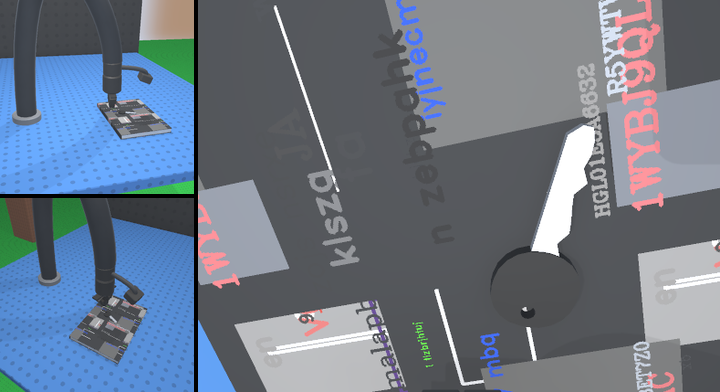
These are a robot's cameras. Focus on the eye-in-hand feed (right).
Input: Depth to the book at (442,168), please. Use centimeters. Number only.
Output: 11
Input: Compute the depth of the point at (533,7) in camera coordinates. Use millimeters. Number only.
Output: 93
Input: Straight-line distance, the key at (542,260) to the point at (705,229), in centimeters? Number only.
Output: 4
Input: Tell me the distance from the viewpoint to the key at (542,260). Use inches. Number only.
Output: 4
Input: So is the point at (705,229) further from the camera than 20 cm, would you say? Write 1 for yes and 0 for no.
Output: 0
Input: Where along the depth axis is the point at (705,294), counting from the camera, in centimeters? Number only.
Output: 12
